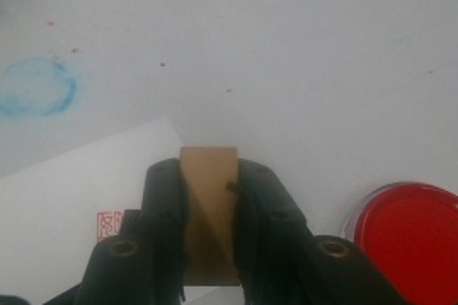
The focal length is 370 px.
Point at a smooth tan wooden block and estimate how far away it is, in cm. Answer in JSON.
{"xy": [208, 210], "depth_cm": 9.8}
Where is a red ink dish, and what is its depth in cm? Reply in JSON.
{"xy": [435, 247], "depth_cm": 18.3}
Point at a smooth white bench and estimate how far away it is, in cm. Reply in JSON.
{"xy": [327, 60], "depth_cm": 24.3}
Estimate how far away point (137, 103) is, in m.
0.22
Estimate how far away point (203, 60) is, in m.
0.24
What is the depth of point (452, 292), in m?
0.17
